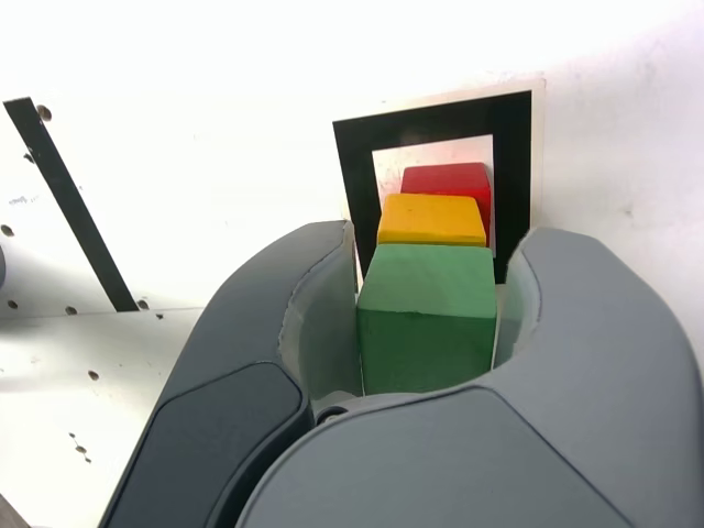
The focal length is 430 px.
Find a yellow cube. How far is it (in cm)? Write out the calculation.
Pixel: (431, 220)
Edge pixels: (381, 218), (482, 221)
Span in pixels = sqrt((482 - 381)**2 + (221 - 218)**2) = 101 px
Actual span ~ 3.8 cm
Distance from the camera = focal length * actual span / span in pixels = 430 * 3.8 / 101 = 16.2 cm
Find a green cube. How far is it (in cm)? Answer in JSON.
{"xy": [427, 314], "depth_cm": 11.8}
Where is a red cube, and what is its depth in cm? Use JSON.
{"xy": [446, 178], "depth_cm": 20.5}
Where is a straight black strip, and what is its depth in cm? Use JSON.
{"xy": [66, 198], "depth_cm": 27.4}
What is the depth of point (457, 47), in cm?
19.7
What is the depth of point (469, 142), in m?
0.217
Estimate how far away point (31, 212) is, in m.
0.285
